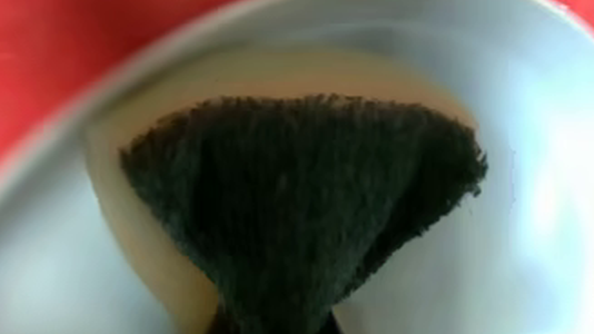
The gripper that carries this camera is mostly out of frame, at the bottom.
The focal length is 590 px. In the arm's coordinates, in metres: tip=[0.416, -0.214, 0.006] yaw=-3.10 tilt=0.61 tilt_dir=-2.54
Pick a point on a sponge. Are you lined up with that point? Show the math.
Sponge: pixel (304, 200)
Going straight down, the gripper lands at: (231, 293)
Error right in the image ≈ -0.002 m
Error up in the image ≈ 0.024 m
Image right, in the arm's axes = (cos(yaw), sin(yaw)) = (cos(-3.10), sin(-3.10)) = (-0.999, -0.042)
Image up, in the arm's axes = (-sin(yaw), cos(yaw)) = (0.042, -0.999)
Move = error right × image right + error up × image up = -0.002 × (-0.999, -0.042) + 0.024 × (0.042, -0.999) = (0.003, -0.024) m
Target = tip + move = (0.416, -0.214) + (0.003, -0.024) = (0.419, -0.238) m
Length of the move = √(0.003² + (-0.024)²) = 0.024 m
Lined up (within 0.02 m)? 0.024 ≥ 0.02, so no
